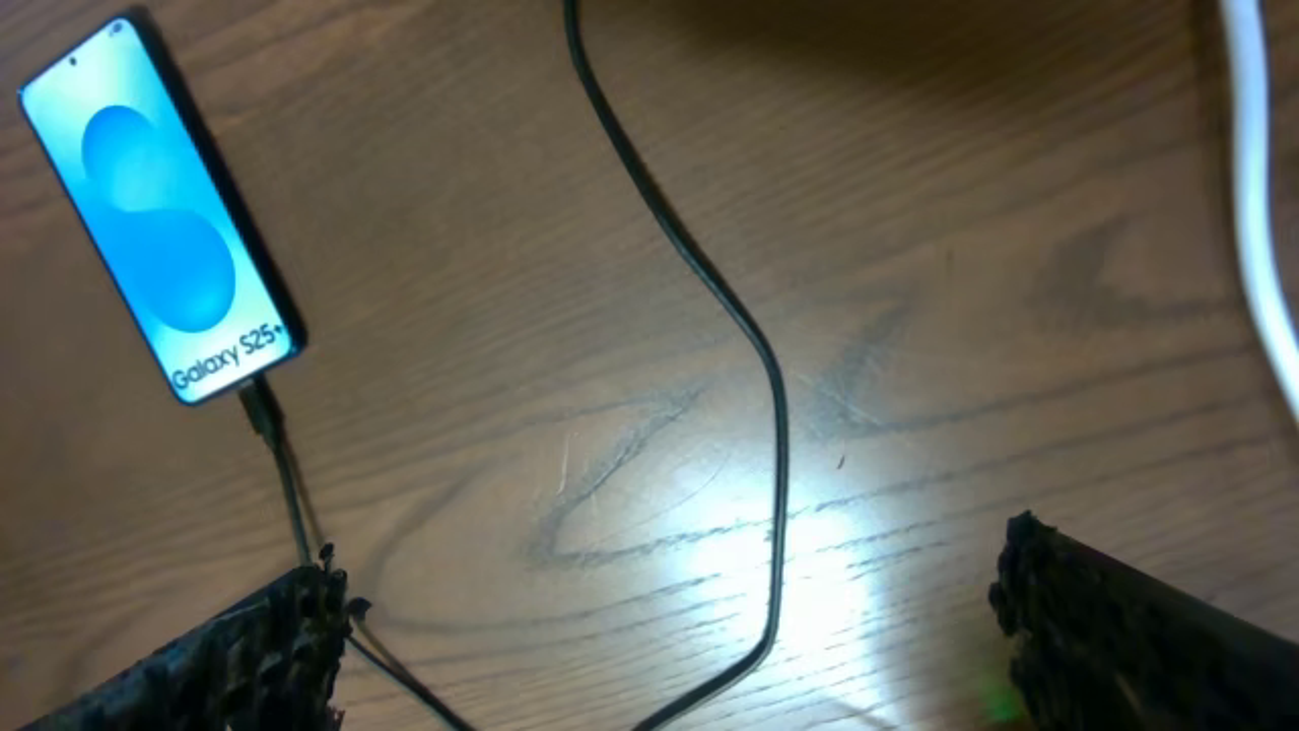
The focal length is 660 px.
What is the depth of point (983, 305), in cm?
24.4
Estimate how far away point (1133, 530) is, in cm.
24.9
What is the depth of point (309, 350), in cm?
29.6
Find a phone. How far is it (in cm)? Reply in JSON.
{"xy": [110, 110], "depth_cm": 28.2}
